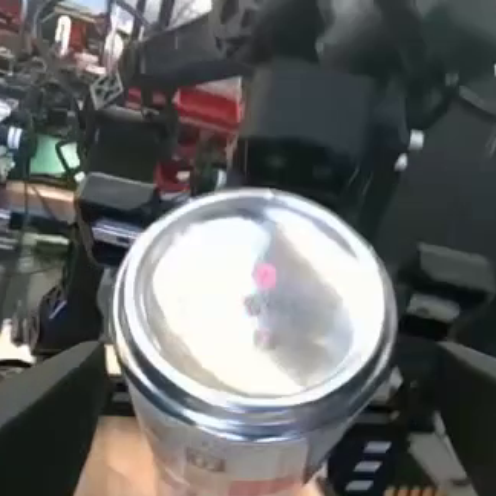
lateral and vertical fingertip move to the silvery lid seen at column 257, row 313 (centimeters; use signs: + is right and up): [-0.4, 1.5]
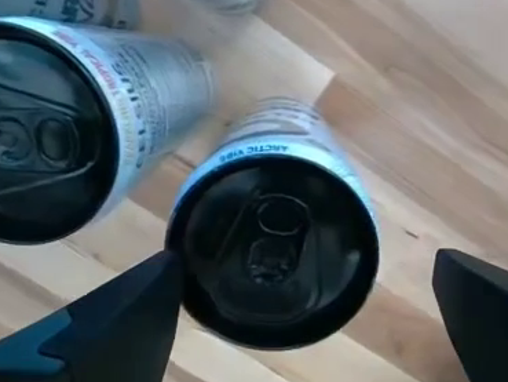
lateral and vertical fingertip move to the single upright can seen at column 271, row 246 (centimeters; count right and up as positive): [-1.0, 0.2]
